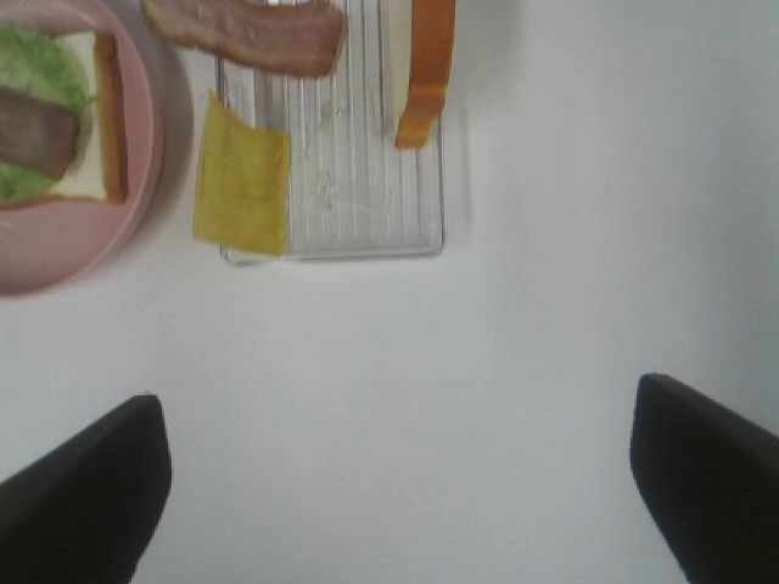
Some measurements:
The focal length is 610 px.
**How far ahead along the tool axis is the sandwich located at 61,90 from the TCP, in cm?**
approximately 30.9 cm

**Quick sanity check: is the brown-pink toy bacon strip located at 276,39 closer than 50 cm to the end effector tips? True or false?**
true

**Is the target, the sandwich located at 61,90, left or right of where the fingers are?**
left

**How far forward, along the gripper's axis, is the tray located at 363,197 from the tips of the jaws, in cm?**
approximately 28.8 cm

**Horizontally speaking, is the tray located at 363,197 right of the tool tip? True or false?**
false

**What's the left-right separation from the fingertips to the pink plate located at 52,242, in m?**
left by 0.225 m

